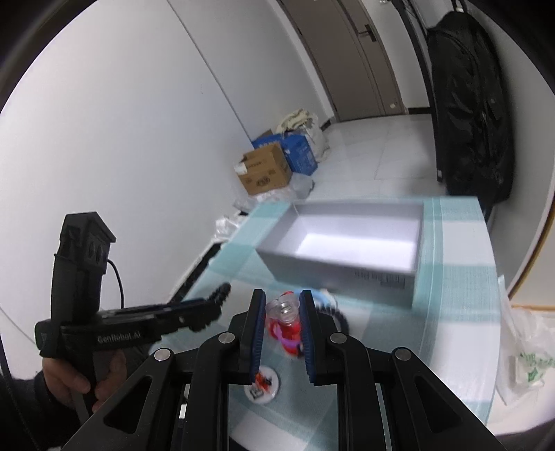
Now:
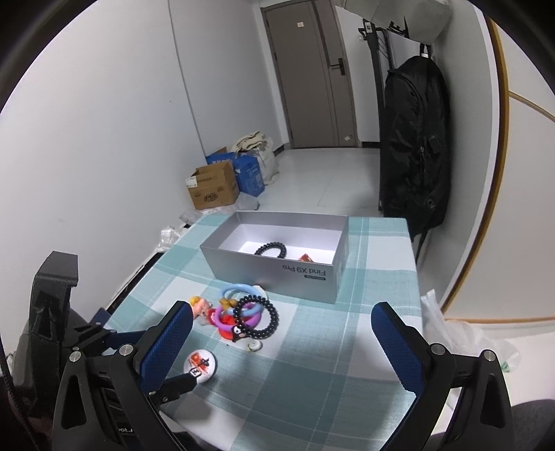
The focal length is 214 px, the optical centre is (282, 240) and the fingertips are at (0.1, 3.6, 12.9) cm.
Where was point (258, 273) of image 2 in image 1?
[325, 276]
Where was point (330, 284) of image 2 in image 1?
[408, 291]
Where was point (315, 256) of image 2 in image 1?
[388, 254]
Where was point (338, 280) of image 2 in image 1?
[415, 281]
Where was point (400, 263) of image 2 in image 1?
[479, 255]
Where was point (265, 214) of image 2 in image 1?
[325, 205]
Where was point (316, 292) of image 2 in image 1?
[390, 295]
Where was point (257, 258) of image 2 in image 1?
[324, 264]
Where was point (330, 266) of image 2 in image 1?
[410, 273]
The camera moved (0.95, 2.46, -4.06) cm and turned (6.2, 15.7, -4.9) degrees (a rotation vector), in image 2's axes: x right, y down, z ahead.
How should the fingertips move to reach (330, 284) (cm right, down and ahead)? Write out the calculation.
Same point in image 1: (408, 291)
Lens distortion: too large to triangulate
Estimated depth ≈ 22.0 cm
Right of the camera ≈ 5.0 cm
Down from the camera ≈ 4.7 cm
Offset = (right, down, depth) - fingertips = (5.0, 4.7, 22.0) - (0.1, 3.6, 12.9) = (4.9, 1.1, 9.1) cm
If I closed now, would that point be between the fingertips? no
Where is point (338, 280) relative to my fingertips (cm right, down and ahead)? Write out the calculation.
Same point in image 1: (415, 281)
Lens distortion: too large to triangulate
Estimated depth ≈ 23.7 cm
Right of the camera ≈ 6.3 cm
Down from the camera ≈ 4.6 cm
Offset = (right, down, depth) - fingertips = (6.3, 4.6, 23.7) - (0.1, 3.6, 12.9) = (6.2, 1.0, 10.8) cm
If I closed now, would that point be between the fingertips? no
